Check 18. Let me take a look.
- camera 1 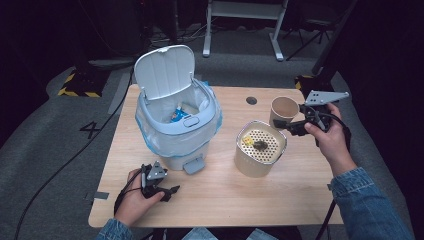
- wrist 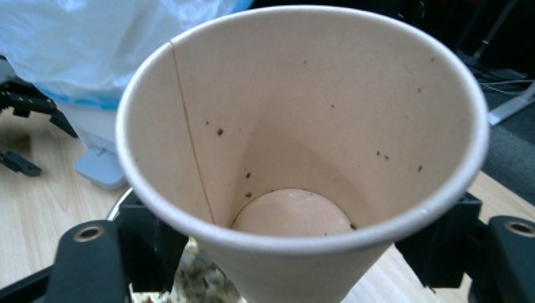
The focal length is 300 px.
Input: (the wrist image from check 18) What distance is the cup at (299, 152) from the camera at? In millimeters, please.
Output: about 143 mm
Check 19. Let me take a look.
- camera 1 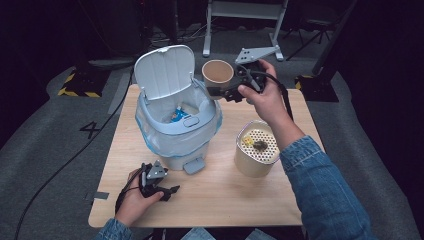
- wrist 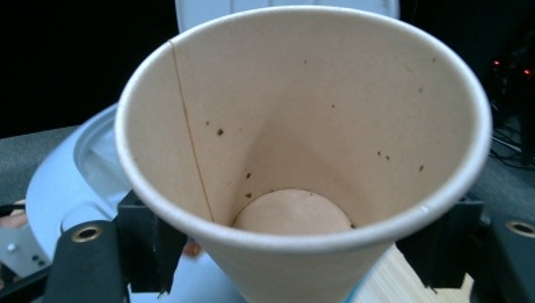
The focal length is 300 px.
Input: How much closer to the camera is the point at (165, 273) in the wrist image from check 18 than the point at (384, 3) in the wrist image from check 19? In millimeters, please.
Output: 75 mm
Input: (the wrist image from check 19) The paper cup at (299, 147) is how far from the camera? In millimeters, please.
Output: about 139 mm
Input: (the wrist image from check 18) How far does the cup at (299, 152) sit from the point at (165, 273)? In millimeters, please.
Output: about 86 mm
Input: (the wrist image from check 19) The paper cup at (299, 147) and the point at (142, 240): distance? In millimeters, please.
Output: about 85 mm
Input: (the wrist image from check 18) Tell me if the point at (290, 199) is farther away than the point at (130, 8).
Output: no
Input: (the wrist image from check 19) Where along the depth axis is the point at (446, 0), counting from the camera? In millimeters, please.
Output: about 1335 mm
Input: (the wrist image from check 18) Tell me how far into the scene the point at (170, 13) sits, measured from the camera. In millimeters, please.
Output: about 211 mm
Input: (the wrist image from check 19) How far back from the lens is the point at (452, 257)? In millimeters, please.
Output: about 74 mm
